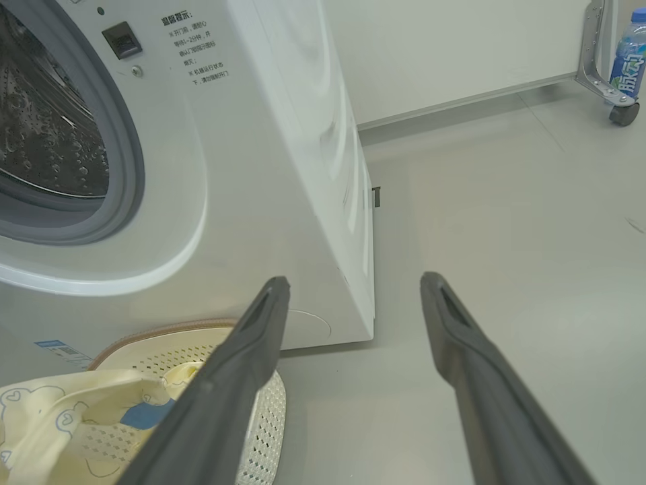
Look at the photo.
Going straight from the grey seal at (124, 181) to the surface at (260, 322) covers three hundred forty-three millimetres.
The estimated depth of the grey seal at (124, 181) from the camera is three hundred sixty-six millimetres.
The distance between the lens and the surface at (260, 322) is ninety-two millimetres.
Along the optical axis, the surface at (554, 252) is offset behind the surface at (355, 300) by one hundred millimetres.
